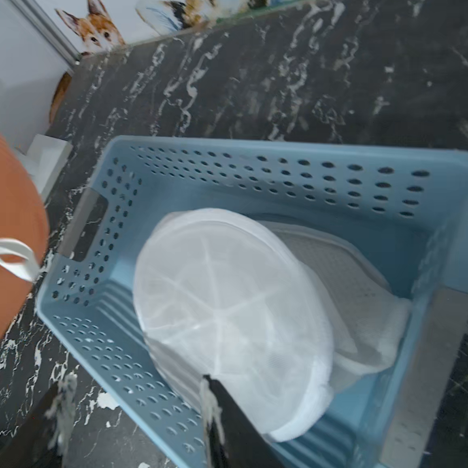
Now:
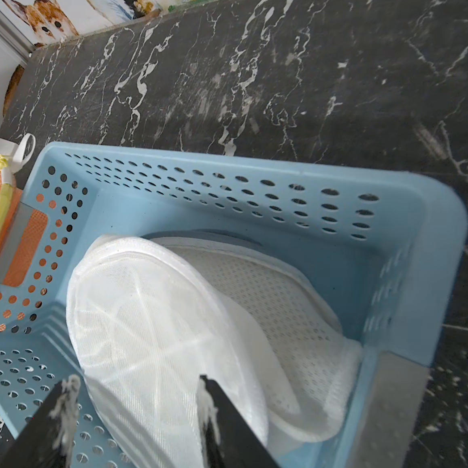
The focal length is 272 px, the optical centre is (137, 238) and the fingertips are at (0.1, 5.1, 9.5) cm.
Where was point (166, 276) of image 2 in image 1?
[239, 239]
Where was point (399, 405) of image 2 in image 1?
[445, 337]
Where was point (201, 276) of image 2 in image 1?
[275, 236]
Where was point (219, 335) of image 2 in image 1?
[288, 288]
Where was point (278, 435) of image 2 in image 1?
[339, 372]
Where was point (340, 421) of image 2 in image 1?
[393, 357]
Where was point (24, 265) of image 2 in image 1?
[87, 244]
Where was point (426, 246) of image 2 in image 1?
out of view
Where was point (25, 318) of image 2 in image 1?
[85, 292]
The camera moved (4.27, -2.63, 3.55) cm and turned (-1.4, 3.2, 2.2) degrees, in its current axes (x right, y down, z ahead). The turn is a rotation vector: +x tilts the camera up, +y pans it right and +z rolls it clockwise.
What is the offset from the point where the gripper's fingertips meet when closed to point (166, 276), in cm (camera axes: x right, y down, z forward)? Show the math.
Same point in image 1: (239, 239)
Lens distortion: small
Without the rotation = (239, 239) rotated by (1.4, -3.2, -2.2) degrees = (222, 229)
Disparity in x = 222 − 166 = 56 px
Pixels from centre = 222 − 137 = 85 px
Depth = (focal length × move right − pixels from centre × move ahead) / disparity = (272 × 4.27 − 85 × 3.55) / 56 = (1161.44 − 301.75) / 56 = 859.69 / 56 = 15.4 cm
Right of the camera ≈ 1.7 cm
Down from the camera ≈ 2.0 cm
From the fingertips = (right, down, depth) − fingertips = (1.7, 2.0, 15.4) − (0.1, 5.1, 9.5) = (1.6, -3.1, 5.9) cm
Would the fingertips close on that exact spot? no
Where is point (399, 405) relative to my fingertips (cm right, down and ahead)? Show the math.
Same point in image 1: (445, 337)
Lens distortion: small
Without the rotation = (445, 337) rotated by (1.4, -3.2, -2.2) degrees = (413, 313)
Disparity in y = 313 − 405 = -92 px
Pixels from centre = 313 − 238 = 75 px
Depth = (focal length × move down − pixels from centre × move ahead) / disparity = (272 × (-2.63) − 75 × 3.55) / (-92) = (-715.36 − 266.25) / (-92) = -981.61 / (-92) = 10.7 cm
Right of the camera ≈ 10.4 cm
Down from the camera ≈ 6.1 cm
From the fingertips = (right, down, depth) − fingertips = (10.4, 6.1, 10.7) − (0.1, 5.1, 9.5) = (10.3, 1.0, 1.2) cm
Would the fingertips close on that exact spot? no
